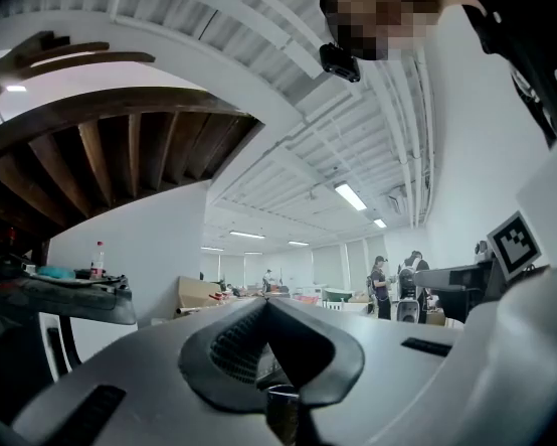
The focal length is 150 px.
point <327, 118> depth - 1.0 meters
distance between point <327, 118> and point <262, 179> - 1.5 meters
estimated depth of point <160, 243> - 1.4 meters
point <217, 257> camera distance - 6.0 meters
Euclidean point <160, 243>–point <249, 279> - 5.0 meters
